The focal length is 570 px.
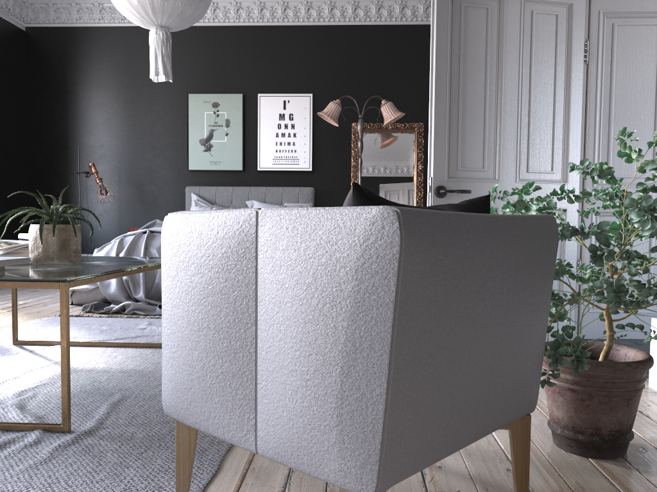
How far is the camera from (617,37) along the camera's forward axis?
3.80 m

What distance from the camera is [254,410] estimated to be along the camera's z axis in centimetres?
127

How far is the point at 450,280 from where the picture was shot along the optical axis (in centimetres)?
110

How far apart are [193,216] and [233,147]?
674 cm

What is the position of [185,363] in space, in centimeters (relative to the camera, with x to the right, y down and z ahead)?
(-35, 26, 140)

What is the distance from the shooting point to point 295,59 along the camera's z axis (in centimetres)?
784

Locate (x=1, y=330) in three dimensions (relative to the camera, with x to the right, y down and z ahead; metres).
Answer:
(-2.31, 0.52, 4.02)

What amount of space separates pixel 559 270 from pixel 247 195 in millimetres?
6361

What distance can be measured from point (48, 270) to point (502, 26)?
3.00m

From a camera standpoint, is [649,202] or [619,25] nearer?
[649,202]

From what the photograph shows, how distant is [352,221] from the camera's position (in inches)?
41.9

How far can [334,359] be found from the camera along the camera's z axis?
3.57ft

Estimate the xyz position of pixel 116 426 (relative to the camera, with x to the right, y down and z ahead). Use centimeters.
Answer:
(-80, 63, 213)

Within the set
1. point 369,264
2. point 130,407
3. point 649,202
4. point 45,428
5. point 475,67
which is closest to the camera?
point 369,264

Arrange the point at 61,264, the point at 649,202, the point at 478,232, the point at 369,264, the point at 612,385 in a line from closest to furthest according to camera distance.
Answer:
1. the point at 369,264
2. the point at 478,232
3. the point at 649,202
4. the point at 612,385
5. the point at 61,264

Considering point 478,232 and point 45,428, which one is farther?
point 45,428

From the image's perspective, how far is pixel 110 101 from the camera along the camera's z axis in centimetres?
801

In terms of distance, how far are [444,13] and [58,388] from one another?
302cm

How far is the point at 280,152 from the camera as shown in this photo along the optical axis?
7.88 metres

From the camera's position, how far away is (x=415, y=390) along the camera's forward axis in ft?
3.54

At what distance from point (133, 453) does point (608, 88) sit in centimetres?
365

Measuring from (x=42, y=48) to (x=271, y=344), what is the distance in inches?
332

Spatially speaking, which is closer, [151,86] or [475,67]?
[475,67]
